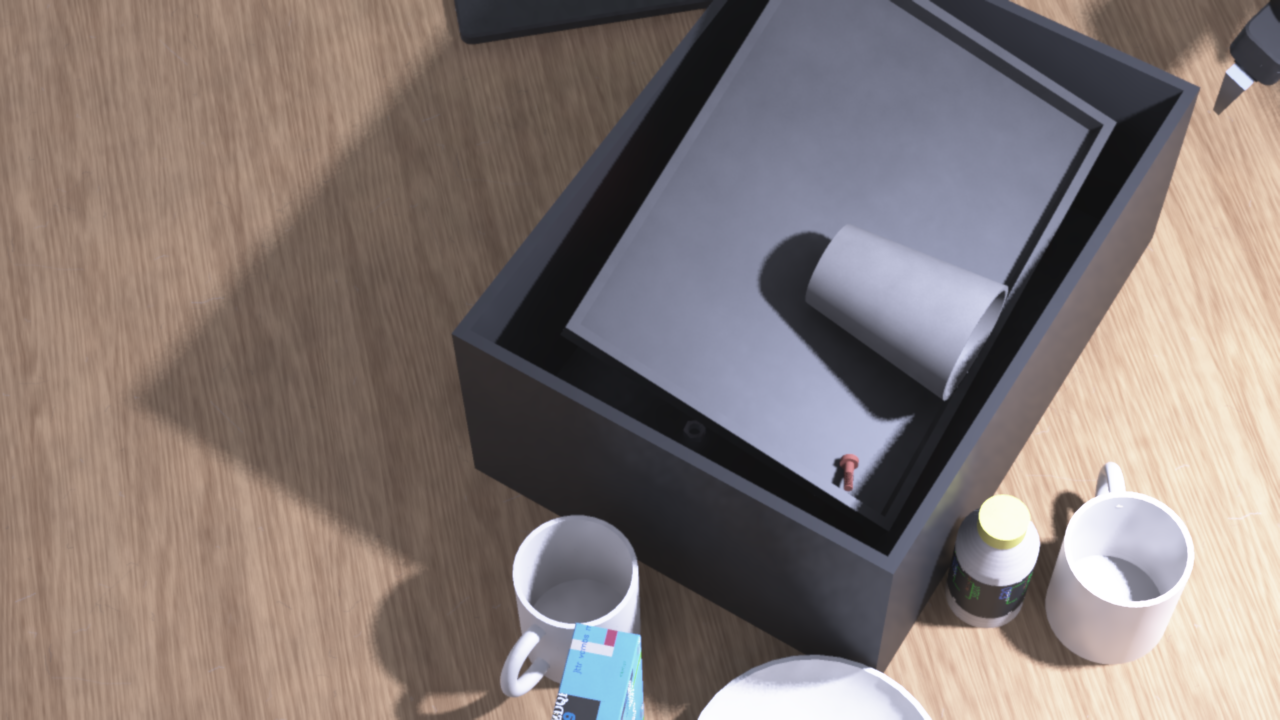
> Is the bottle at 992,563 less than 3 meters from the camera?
Yes.
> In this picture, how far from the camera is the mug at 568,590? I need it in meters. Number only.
1.43
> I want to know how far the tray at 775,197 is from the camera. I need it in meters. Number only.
1.41
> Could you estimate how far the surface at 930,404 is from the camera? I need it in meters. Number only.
1.40
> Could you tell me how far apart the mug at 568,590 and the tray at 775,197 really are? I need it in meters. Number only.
0.28
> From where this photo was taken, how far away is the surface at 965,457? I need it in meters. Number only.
1.29
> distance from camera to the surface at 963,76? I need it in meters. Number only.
1.45
